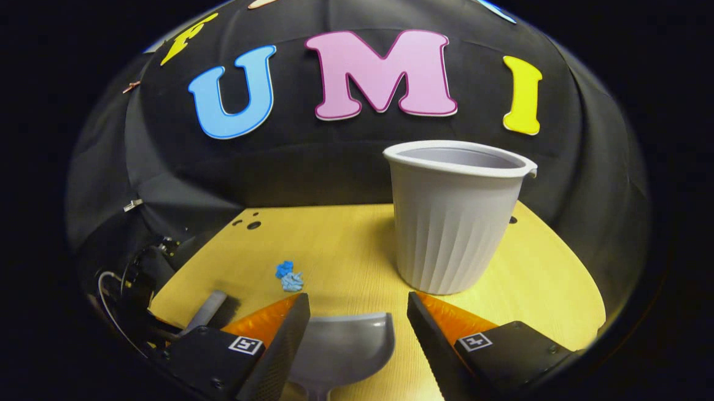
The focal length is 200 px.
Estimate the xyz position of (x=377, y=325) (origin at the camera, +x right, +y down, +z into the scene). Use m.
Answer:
(0.032, 0.207, 0.233)

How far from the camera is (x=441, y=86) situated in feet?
1.234

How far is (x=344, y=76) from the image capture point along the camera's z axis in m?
0.393

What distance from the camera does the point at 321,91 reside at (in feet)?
1.383

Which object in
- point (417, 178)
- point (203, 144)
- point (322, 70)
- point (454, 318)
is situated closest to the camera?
point (454, 318)

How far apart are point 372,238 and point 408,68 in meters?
0.493

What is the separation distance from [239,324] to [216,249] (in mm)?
532

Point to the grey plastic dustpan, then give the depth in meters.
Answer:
(342, 354), 0.187 meters

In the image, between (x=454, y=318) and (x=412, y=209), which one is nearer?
(x=454, y=318)

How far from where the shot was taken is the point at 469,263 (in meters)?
0.223

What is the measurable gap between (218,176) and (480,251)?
0.808 m

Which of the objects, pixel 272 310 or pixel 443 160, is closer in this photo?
pixel 272 310

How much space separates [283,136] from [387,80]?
32.9 centimetres

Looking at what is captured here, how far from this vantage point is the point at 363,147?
0.509 metres

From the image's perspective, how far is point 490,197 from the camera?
0.172 m

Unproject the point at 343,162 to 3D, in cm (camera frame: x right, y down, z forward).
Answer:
(-3.8, -12.2, 54.6)

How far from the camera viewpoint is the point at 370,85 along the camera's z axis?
0.402m

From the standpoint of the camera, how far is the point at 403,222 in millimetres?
267
